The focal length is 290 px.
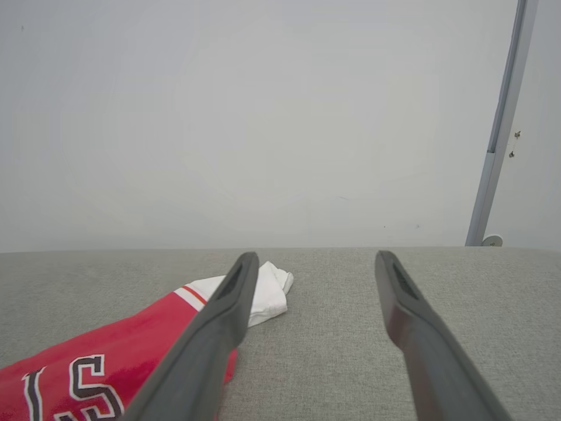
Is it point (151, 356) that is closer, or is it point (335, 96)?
point (151, 356)

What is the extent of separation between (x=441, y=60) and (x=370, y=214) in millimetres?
288

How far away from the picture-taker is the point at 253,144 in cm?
53.5

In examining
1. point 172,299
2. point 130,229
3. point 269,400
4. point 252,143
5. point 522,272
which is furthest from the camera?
point 130,229

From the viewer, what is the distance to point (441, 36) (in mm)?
418

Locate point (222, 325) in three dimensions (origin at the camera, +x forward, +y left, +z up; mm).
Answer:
(81, 15, -31)

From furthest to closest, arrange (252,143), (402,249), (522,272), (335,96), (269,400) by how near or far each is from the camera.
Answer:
(252,143) → (335,96) → (402,249) → (522,272) → (269,400)

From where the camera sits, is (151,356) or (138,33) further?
(138,33)

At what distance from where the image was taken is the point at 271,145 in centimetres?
53.2

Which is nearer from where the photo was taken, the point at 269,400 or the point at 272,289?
the point at 269,400

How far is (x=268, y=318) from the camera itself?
0.974ft

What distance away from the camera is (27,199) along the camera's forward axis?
66.0 cm

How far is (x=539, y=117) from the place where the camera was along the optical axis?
0.50 m

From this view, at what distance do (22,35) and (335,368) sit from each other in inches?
27.30

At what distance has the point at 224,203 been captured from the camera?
1.955 ft

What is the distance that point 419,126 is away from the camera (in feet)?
1.57

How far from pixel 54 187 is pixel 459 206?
813 mm

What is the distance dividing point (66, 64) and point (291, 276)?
20.76 inches

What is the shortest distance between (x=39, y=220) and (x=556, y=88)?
3.543 feet

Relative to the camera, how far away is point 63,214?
665 millimetres

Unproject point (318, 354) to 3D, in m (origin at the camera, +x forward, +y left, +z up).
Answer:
(0.255, -0.034, -0.127)

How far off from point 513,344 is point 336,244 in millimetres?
375

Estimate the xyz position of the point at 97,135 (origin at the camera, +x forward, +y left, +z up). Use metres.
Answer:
(0.570, 0.335, 0.138)
